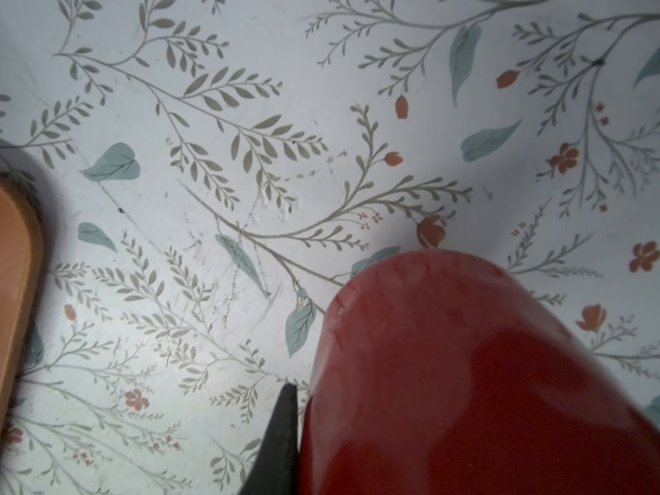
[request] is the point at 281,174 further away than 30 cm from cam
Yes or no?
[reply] no
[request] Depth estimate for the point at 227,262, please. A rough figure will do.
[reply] The camera is 15 cm from the point at 227,262.
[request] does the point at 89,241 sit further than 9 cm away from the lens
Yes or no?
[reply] yes
